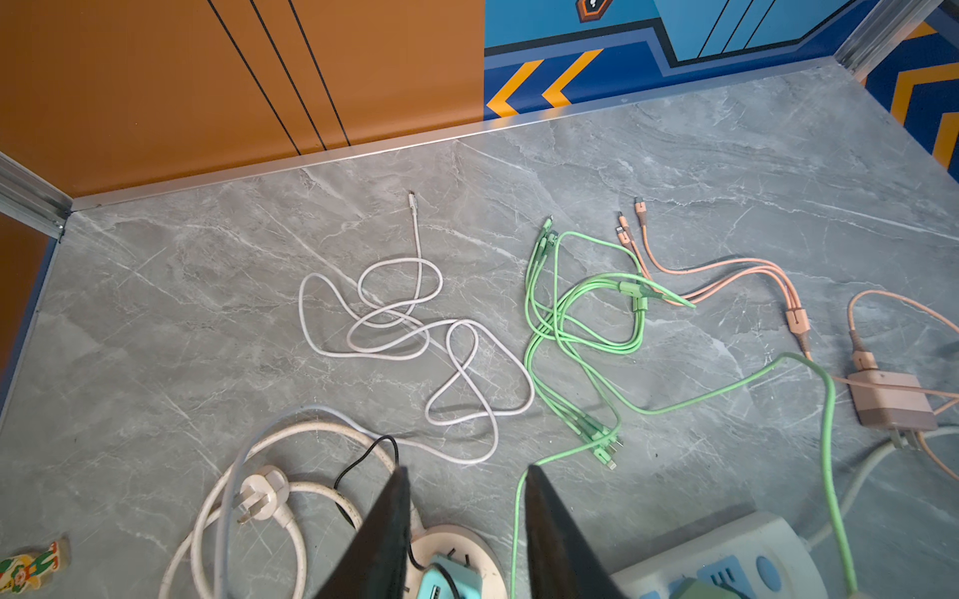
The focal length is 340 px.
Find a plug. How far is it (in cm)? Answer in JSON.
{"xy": [264, 489], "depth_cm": 28.0}
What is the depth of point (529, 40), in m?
0.42
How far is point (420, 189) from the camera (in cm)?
43.6
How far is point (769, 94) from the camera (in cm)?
48.1
